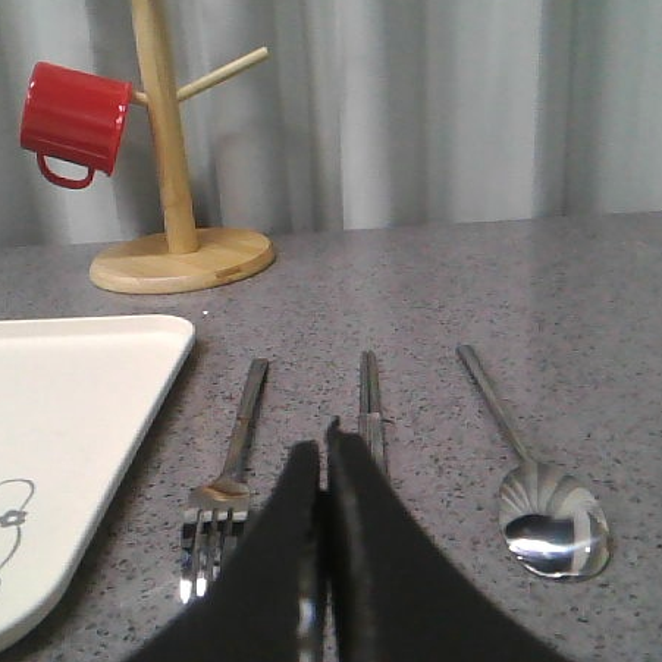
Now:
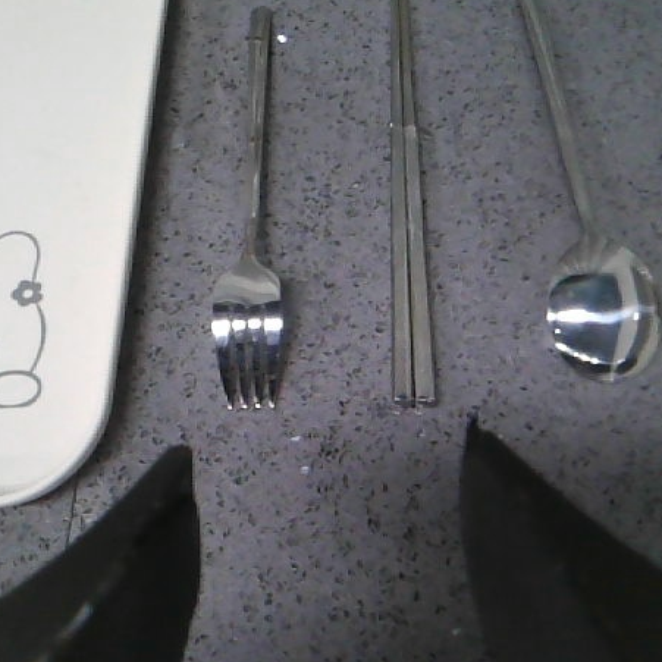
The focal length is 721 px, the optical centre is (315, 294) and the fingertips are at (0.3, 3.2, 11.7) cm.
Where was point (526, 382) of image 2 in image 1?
[486, 582]
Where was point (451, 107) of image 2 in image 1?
[409, 408]
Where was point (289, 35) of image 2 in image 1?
[281, 373]
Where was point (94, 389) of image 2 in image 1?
[46, 581]
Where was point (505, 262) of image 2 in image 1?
[460, 498]
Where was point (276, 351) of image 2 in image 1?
[239, 540]
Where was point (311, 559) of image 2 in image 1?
out of view
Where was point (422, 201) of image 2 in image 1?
[384, 460]
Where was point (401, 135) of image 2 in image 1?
[367, 417]
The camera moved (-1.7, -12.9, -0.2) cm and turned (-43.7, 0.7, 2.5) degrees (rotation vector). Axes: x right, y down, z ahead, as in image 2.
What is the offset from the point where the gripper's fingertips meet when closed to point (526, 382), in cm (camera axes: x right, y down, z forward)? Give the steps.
In image 1: (486, 582)
Lens distortion: small
With the camera's turn undone = (486, 582) rotated by (43.7, -0.7, -2.5) degrees = (477, -4)
Shift in y = -4 − 382 = -386 px
Pixels from centre = -4 − 294 = -298 px
Depth = (focal length × move down − pixels from centre × move ahead) ÷ shift = (721 × (-12.9) − (-298) × (-0.2)) ÷ (-386) = (-9300.9 − 59.6) ÷ (-386) = -9360.5 ÷ (-386) = 24.2 cm
Right of the camera = (x − centre x) × depth ÷ focal length = (526 − 315) × 24.2 ÷ 721 = 7.1 cm
Down from the camera = (y − centre y) × depth ÷ focal length = (382 − 294) × 24.2 ÷ 721 = 3.0 cm
Offset = (right, down, depth) − fingertips = (7.1, 3.0, 24.2) − (0.3, 3.2, 11.7) = (6.8, -0.2, 12.5) cm
Between the fingers? no
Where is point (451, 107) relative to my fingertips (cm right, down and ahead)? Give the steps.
In image 1: (409, 408)
Lens distortion: small
With the camera's turn undone = (409, 408) rotated by (43.7, -0.7, -2.5) degrees = (409, -211)
Shift in y = -211 − 107 = -318 px
Pixels from centre = -211 − 294 = -505 px
Depth = (focal length × move down − pixels from centre × move ahead) ÷ shift = (721 × (-12.9) − (-505) × (-0.2)) ÷ (-318) = (-9300.9 − 101) ÷ (-318) = -9401.9 ÷ (-318) = 29.6 cm
Right of the camera = (x − centre x) × depth ÷ focal length = (451 − 315) × 29.6 ÷ 721 = 5.6 cm
Down from the camera = (y − centre y) × depth ÷ focal length = (107 − 294) × 29.6 ÷ 721 = -7.7 cm
Offset = (right, down, depth) − fingertips = (5.6, -7.7, 29.6) − (0.3, 3.2, 11.7) = (5.3, -10.9, 17.9) cm
Between the fingers? no
